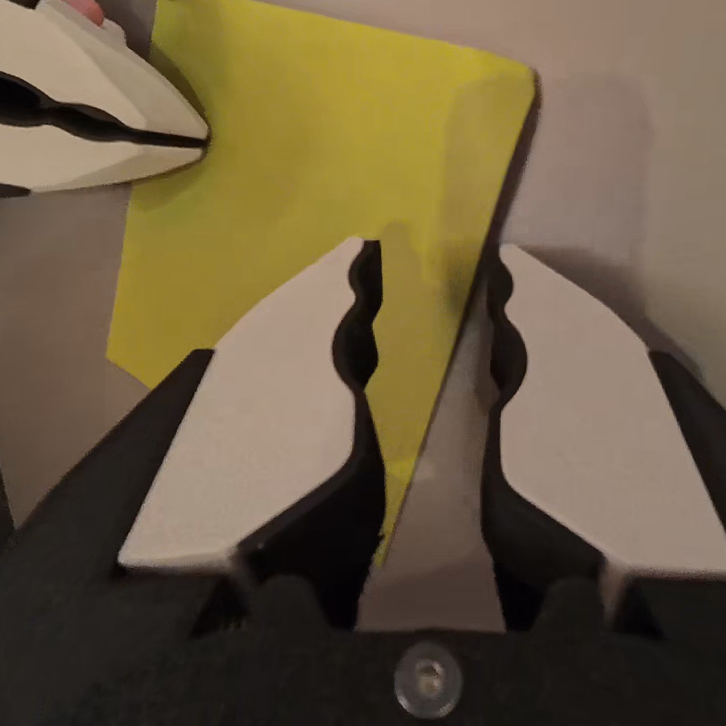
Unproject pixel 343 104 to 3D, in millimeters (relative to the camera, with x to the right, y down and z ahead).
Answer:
(-5, -79, 162)

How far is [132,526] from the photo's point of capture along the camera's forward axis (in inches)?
2.84

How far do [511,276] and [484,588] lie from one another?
0.323 ft

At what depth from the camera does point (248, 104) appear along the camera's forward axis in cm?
18.5

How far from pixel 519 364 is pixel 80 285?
0.233m

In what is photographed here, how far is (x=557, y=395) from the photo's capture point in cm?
8.2

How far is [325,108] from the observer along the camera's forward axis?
6.53 inches

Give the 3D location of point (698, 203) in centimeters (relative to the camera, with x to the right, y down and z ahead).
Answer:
(7.4, -3.5, 11.0)

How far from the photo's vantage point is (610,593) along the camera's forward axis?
0.063 meters

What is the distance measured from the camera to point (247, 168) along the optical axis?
19.1 centimetres

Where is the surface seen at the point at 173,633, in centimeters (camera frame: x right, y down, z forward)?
(-1.8, 2.6, 6.2)

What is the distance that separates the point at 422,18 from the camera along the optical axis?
0.460 feet

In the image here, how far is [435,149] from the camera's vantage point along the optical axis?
0.479 feet

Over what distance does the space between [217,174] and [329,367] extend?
13.7 centimetres

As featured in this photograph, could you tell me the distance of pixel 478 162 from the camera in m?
0.139

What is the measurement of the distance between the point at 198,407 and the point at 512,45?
113 mm
